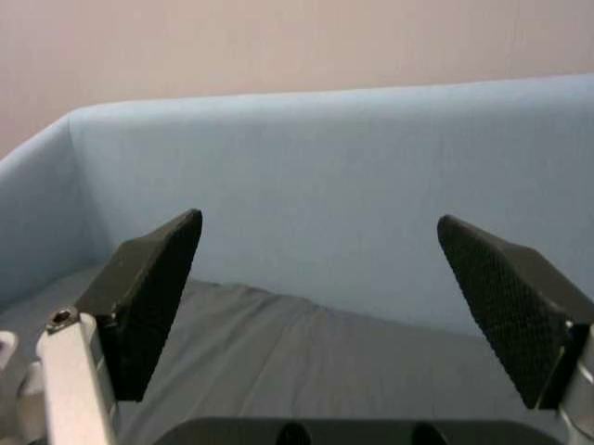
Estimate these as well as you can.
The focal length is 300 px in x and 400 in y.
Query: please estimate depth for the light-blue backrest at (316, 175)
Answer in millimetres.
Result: The depth is 663 mm.
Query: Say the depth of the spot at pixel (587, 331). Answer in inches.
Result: The spot at pixel (587, 331) sits about 2.8 in away.
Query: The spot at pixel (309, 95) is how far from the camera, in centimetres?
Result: Roughly 65.2 cm.
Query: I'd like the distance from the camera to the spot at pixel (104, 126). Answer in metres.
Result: 0.841 m.
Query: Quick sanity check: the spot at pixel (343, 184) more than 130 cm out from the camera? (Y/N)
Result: N
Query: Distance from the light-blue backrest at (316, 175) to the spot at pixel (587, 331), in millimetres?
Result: approx 602 mm
